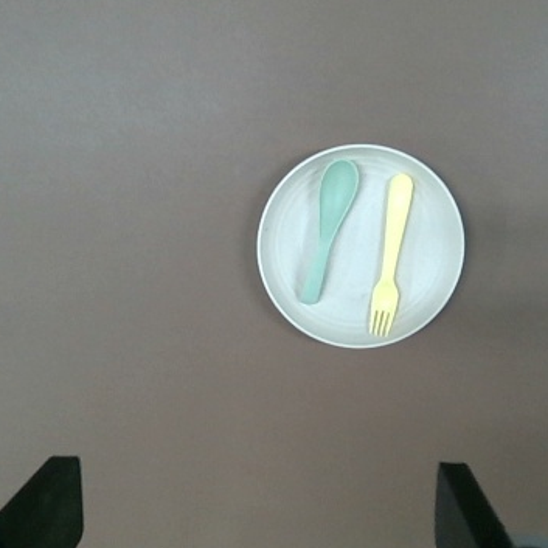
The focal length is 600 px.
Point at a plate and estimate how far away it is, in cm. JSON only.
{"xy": [433, 253], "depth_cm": 59.3}
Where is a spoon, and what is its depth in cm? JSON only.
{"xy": [340, 183], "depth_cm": 57.7}
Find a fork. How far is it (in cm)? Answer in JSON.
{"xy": [402, 185], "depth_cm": 57.7}
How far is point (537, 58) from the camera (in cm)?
56.2
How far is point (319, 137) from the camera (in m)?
0.58
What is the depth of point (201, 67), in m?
0.57
